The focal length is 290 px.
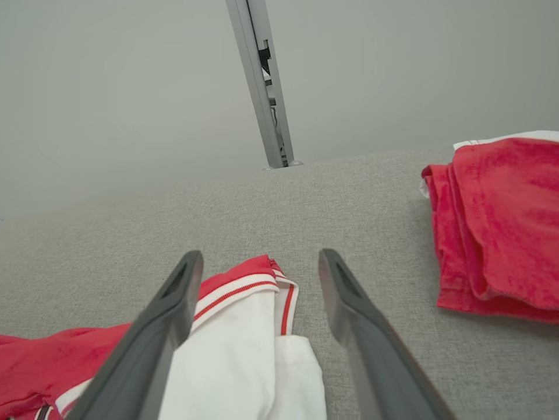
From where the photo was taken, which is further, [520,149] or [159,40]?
[159,40]

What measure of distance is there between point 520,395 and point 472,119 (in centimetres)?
62.9

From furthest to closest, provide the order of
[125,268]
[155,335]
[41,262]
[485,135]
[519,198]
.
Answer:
1. [485,135]
2. [41,262]
3. [125,268]
4. [519,198]
5. [155,335]

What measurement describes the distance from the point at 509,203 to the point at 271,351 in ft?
0.549

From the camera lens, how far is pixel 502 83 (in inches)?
23.20

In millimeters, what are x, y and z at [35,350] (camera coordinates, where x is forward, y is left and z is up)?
(184, 178, -102)

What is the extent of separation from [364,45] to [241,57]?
0.238 metres

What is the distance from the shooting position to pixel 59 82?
2.095ft

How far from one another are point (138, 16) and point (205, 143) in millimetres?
275

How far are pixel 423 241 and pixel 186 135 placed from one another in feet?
1.976

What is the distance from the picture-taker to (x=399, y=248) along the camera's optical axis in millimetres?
230

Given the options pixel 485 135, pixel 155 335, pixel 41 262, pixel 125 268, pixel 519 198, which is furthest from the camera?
pixel 485 135

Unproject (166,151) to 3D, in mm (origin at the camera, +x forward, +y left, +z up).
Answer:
(711, 285, 145)

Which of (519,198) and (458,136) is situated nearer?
(519,198)

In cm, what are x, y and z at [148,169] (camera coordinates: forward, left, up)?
(74.1, 34.6, 10.7)

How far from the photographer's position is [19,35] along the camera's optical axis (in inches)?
23.16

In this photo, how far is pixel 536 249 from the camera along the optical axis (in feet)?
0.518

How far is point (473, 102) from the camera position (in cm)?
61.3

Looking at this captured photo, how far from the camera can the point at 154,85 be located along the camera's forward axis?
63.3cm

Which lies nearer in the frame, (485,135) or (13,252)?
(13,252)

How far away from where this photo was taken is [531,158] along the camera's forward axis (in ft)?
0.704

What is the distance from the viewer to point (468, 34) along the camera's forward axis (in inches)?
21.82

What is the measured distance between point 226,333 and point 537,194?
0.216 m
